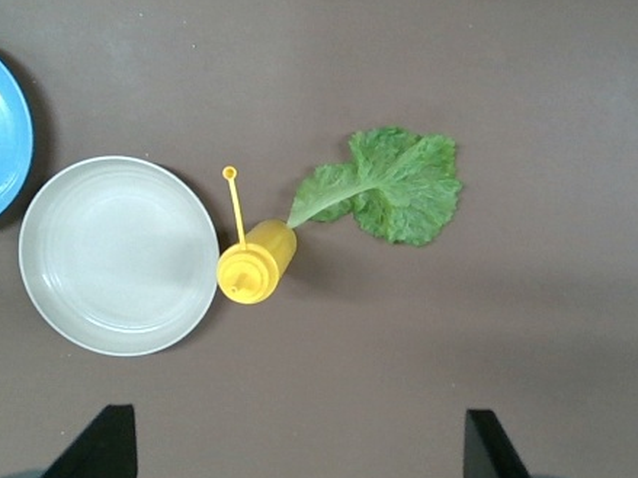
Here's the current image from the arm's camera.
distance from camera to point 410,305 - 573 mm
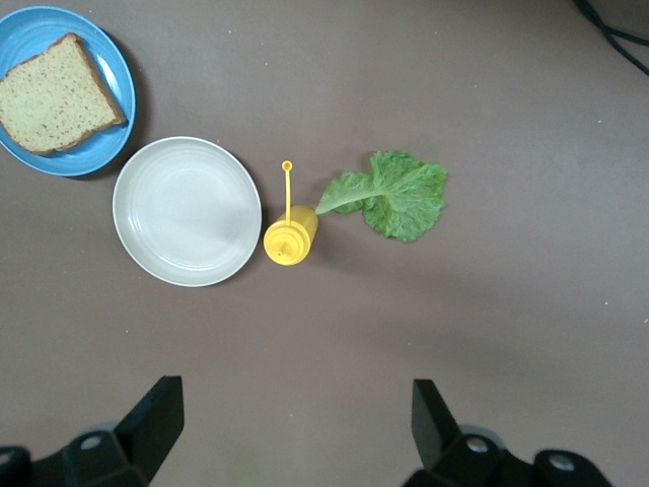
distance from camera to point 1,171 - 536 mm
